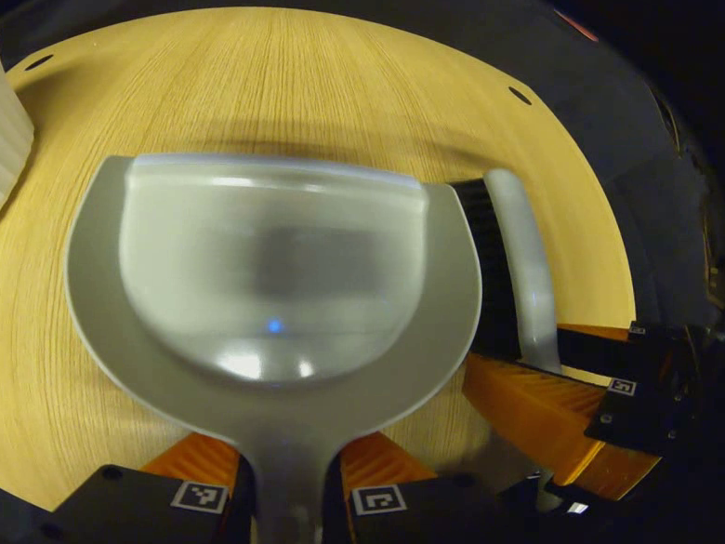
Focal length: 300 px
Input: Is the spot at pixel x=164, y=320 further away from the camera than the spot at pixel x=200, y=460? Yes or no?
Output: Yes.
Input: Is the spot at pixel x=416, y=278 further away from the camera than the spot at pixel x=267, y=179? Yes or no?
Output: Yes.
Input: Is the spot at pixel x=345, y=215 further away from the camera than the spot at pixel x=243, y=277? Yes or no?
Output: Yes.
